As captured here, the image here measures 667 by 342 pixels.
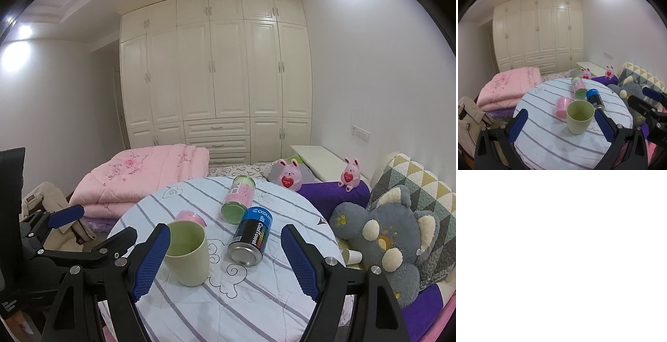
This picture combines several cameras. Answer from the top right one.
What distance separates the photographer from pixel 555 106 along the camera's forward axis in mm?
360

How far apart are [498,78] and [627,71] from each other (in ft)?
6.151

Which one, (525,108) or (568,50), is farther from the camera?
(568,50)

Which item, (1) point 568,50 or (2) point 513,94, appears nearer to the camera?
(2) point 513,94

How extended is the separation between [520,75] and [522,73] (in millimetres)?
51

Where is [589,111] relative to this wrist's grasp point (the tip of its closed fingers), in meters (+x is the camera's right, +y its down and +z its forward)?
(0.087, 0.040, 0.094)

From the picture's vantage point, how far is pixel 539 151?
18.0 cm

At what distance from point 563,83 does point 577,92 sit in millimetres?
169

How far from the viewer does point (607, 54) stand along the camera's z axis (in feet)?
4.057

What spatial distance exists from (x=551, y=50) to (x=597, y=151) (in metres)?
2.044

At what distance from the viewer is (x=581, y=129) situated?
0.201 m

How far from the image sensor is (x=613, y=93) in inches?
15.94

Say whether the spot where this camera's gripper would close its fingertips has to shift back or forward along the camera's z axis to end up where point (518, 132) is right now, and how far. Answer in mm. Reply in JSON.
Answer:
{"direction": "back", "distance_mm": 57}

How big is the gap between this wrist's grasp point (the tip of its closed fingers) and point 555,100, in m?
0.265

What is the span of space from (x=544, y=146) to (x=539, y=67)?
1.982m

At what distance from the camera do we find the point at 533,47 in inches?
67.07

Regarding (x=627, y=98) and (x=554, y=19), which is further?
(x=554, y=19)

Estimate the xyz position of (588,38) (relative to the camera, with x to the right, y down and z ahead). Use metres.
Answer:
(0.695, -1.182, 1.659)

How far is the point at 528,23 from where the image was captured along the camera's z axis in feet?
4.468

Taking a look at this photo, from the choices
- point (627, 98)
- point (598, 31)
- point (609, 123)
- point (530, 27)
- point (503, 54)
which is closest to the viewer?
point (609, 123)

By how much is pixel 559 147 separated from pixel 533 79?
3.453 feet

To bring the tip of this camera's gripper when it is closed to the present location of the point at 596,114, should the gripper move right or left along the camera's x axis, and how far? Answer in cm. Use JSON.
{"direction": "right", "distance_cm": 5.1}

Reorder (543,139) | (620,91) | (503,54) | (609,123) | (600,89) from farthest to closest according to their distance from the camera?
(503,54) > (620,91) > (600,89) > (543,139) > (609,123)

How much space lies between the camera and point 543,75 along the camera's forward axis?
6.980 feet

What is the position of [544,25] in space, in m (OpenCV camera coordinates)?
(-0.392, -1.452, 1.485)

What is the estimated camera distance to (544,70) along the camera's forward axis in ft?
6.812

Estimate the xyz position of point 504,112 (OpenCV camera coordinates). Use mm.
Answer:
(-705, 331, 789)
